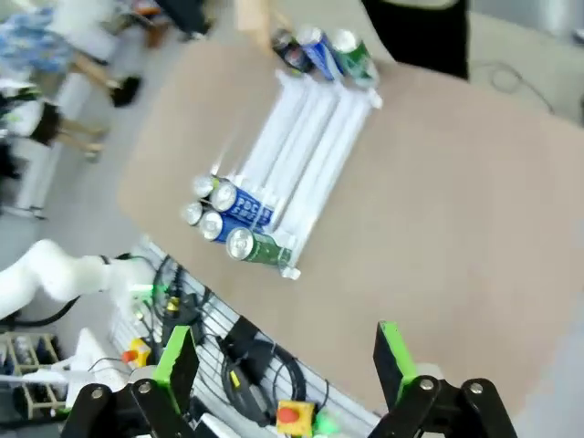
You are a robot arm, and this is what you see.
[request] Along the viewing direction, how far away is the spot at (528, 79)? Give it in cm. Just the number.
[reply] 118.5
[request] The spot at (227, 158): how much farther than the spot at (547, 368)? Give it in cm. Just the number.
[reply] 37.5
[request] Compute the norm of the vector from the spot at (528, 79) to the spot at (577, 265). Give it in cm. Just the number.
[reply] 129.7
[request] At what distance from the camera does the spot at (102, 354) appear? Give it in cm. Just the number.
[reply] 95.0
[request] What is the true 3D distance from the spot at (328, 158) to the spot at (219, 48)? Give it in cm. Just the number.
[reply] 53.2
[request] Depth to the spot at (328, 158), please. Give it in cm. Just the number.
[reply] 62.0
